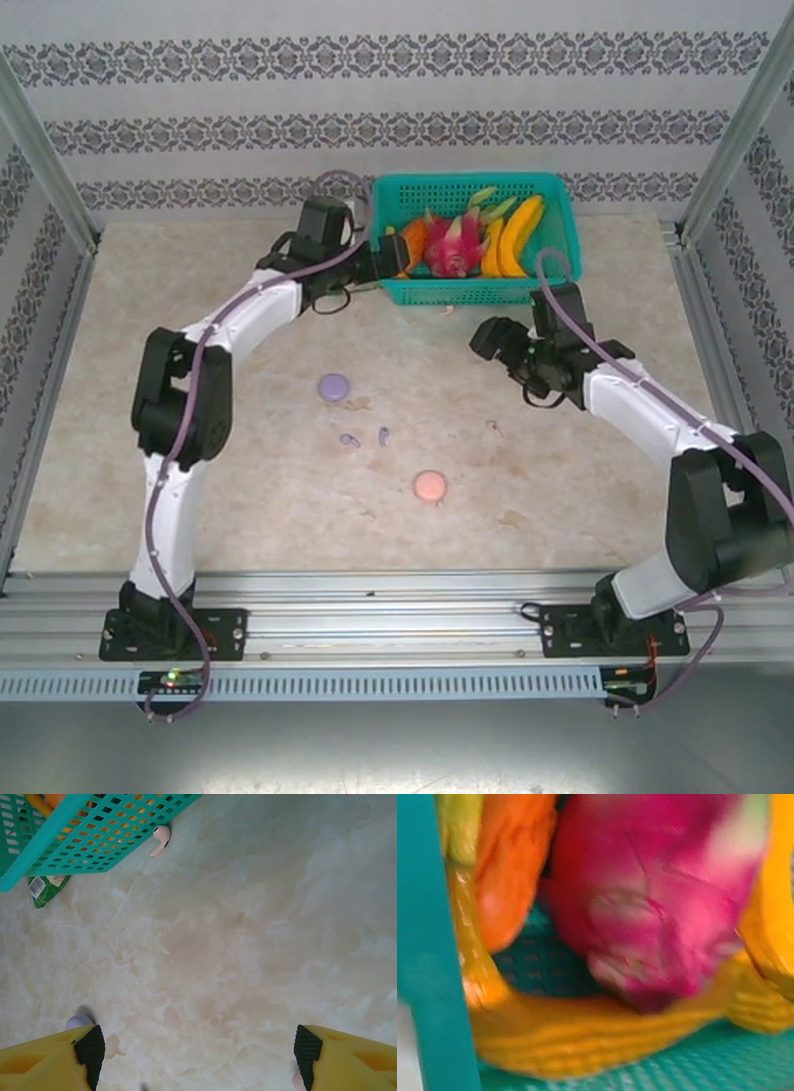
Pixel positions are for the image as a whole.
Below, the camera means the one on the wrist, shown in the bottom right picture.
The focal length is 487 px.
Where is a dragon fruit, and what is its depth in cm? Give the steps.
Location: (660, 881)
Edge pixels: (555, 835), (754, 878)
Span in pixels = sqrt((754 - 555)^2 + (878 - 835)^2) = 204 px
True span ≈ 8.9 cm
Distance from the camera = focal length * true span / span in pixels = 487 * 8.9 / 204 = 21.2 cm
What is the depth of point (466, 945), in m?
0.178
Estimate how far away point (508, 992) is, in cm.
19.5
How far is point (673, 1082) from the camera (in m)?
0.206
